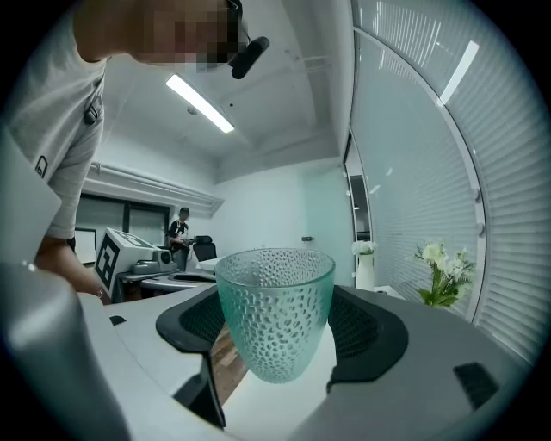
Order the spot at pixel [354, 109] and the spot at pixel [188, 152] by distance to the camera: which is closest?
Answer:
spot at pixel [354, 109]
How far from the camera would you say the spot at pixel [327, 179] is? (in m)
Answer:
2.18
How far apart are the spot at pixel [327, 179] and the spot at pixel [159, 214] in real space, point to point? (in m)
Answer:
3.40
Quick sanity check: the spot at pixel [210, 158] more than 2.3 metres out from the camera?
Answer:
Yep
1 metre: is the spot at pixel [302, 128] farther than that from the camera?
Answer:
Yep
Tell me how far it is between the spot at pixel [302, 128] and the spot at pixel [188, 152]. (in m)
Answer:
2.59
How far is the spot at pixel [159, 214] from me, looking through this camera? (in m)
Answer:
2.14
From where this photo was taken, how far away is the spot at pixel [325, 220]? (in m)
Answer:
2.15
